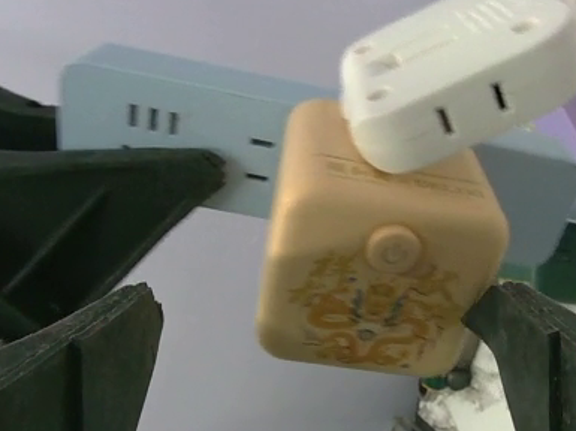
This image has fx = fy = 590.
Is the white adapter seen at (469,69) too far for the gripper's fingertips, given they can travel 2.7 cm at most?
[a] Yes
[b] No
[a]
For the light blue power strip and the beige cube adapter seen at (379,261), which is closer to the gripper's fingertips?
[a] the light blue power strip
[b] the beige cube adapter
[b]
